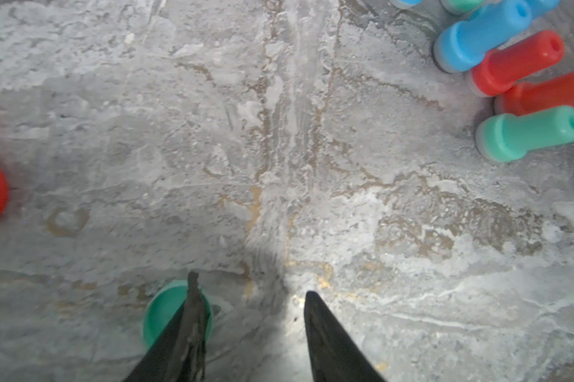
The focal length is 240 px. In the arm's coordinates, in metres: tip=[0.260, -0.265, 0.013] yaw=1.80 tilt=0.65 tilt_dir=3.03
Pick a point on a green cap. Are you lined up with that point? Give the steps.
Green cap: pixel (159, 320)
Where the gripper would land if it went straight down: (252, 300)
Gap right in the picture: about -0.037 m
Gap up in the picture: about -0.004 m
Picture right, in the arm's axes = (cos(yaw), sin(yaw)) = (cos(1.80), sin(1.80)) = (-0.227, 0.974)
Picture up, in the arm's axes = (-sin(yaw), cos(yaw)) = (-0.974, -0.227)
Move = gap right * picture right + gap up * picture up = -0.037 * (-0.227, 0.974) + (-0.004) * (-0.974, -0.227) = (0.012, -0.035) m
Target = tip + move = (0.260, -0.265) + (0.012, -0.035) = (0.272, -0.300) m
Distance to move = sqrt(0.012^2 + (-0.035)^2) = 0.037 m
Lined up (within 0.02 m)? 0.037 >= 0.02, so no
